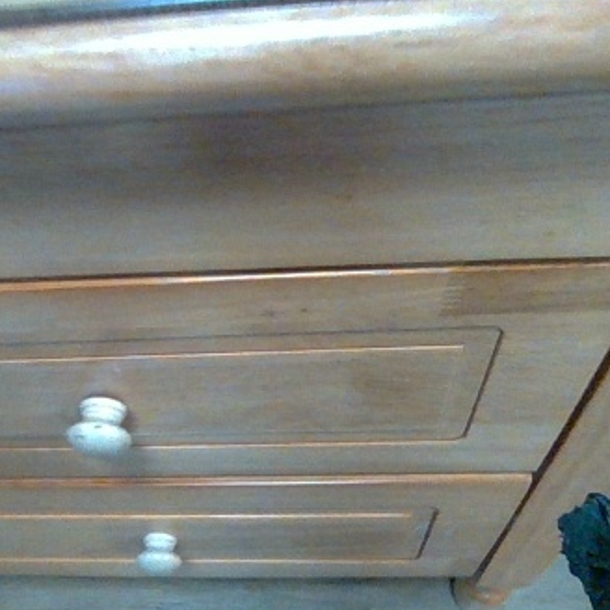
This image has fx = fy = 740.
Prompt: How far does the drawer located at (384, 369) sit from the gripper fingertips? Round it. Say it as you would aloud.
Response: Seventeen centimetres.

Prompt: How far does the round knob located at (97, 437) sit from the gripper fingertips? Round it. Say it as you would aloud.
Response: Eighteen centimetres.

